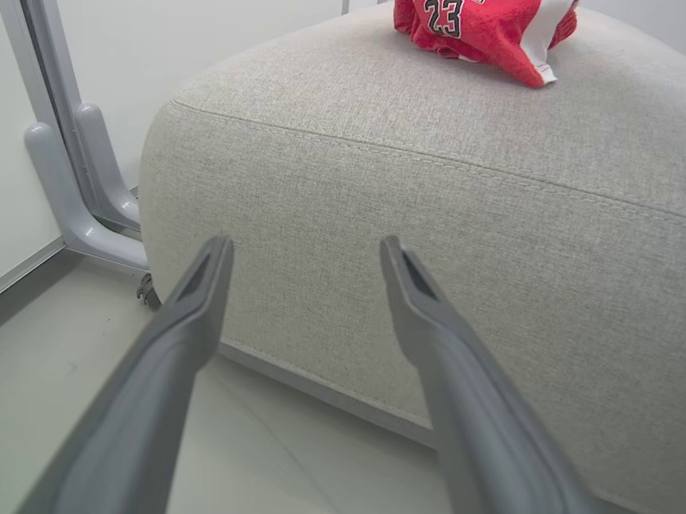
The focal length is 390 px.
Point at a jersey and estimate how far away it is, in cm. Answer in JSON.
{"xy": [470, 17], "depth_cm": 26.6}
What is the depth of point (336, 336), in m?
0.297
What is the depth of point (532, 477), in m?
0.048
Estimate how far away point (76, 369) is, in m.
0.468
